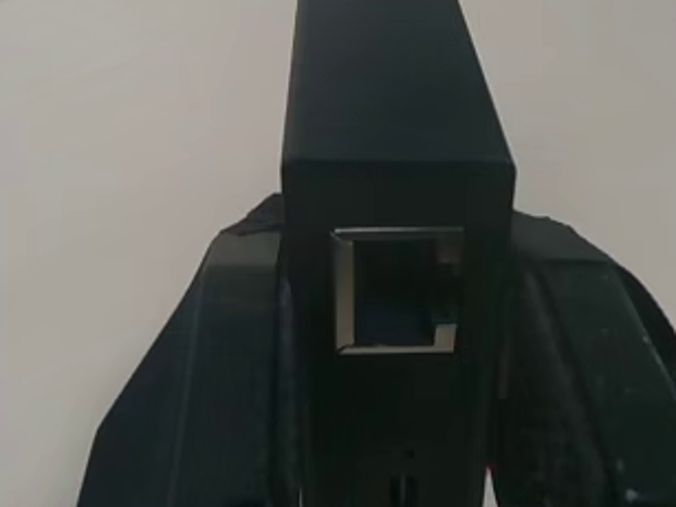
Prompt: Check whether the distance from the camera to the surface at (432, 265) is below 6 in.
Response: yes

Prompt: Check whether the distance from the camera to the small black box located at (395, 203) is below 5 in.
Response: yes

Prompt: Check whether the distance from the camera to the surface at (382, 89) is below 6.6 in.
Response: yes

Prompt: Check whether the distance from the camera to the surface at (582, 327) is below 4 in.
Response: yes

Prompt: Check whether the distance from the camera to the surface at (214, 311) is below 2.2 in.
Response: no

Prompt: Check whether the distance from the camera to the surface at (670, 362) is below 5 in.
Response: yes

